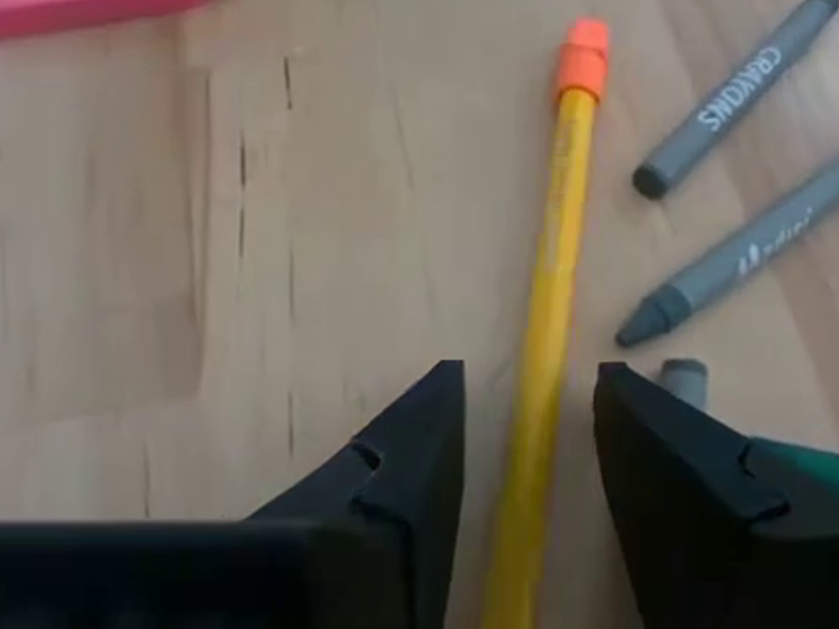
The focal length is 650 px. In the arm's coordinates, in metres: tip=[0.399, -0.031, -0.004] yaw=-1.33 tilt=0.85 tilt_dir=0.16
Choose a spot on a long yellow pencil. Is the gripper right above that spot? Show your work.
Long yellow pencil: pixel (543, 293)
Where the gripper would land: (539, 387)
Gap right in the image ≈ 0.001 m
Gap up in the image ≈ 0.017 m
Image right, in the arm's axes = (cos(yaw), sin(yaw)) = (cos(-1.33), sin(-1.33)) = (0.238, -0.971)
Image up, in the arm's axes = (-sin(yaw), cos(yaw)) = (0.971, 0.238)
Move = gap right × image right + gap up × image up = 0.001 × (0.238, -0.971) + 0.017 × (0.971, 0.238) = (0.017, 0.003) m
Target = tip + move = (0.399, -0.031) + (0.017, 0.003) = (0.416, -0.028) m
Distance to move = √(0.017² + 0.003²) = 0.017 m
Lined up (within 0.02 m)? 0.017 < 0.02, so yes
